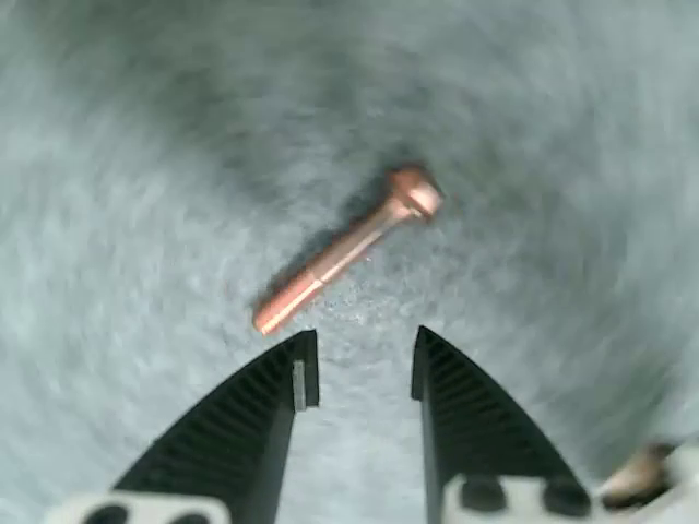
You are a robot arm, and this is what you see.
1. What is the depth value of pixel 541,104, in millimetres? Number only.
145
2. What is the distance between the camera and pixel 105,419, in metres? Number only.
0.18
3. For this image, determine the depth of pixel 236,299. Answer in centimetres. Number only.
17
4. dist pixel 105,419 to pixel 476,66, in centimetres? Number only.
18
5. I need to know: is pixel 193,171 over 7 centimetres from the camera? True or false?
True
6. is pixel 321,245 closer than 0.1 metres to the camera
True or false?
False
